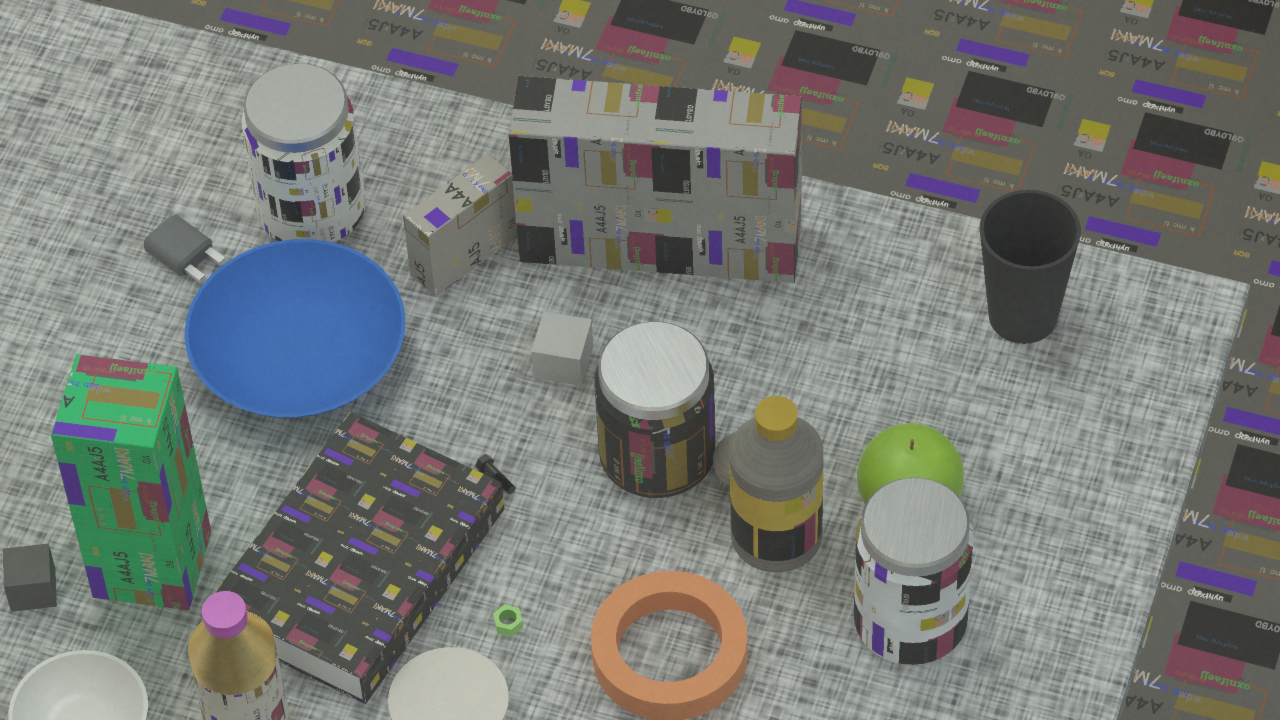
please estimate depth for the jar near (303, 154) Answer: 3.02 m
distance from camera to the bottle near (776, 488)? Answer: 2.84 m
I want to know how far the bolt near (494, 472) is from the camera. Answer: 2.97 m
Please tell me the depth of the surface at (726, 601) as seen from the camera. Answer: 2.88 m
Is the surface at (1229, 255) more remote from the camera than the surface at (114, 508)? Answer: Yep
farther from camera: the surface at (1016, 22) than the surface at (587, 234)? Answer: Yep
